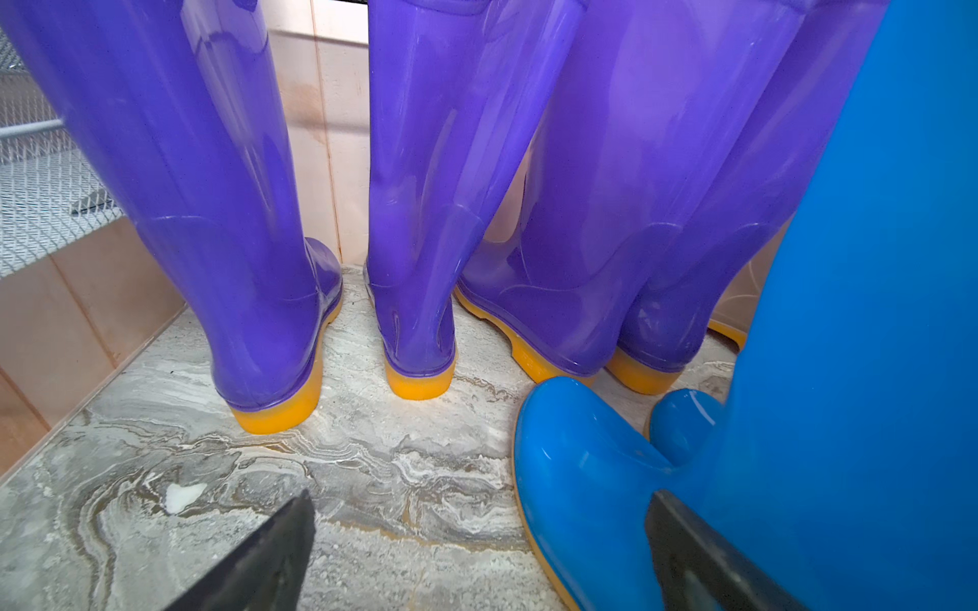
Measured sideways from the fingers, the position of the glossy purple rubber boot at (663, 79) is 10 cm to the right.
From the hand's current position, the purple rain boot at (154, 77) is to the left.
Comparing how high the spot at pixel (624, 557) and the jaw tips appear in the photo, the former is lower.
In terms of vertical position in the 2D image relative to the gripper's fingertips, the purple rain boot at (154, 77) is further up.
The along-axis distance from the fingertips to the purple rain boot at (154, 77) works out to 8 cm.
